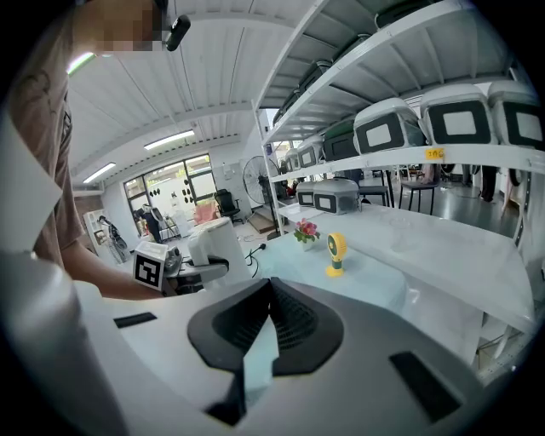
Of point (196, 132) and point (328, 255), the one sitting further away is point (196, 132).
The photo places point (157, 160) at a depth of 3.30 m.
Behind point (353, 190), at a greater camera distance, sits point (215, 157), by 3.02 m.
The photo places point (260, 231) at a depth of 2.75 m.
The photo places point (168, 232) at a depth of 3.76 m.
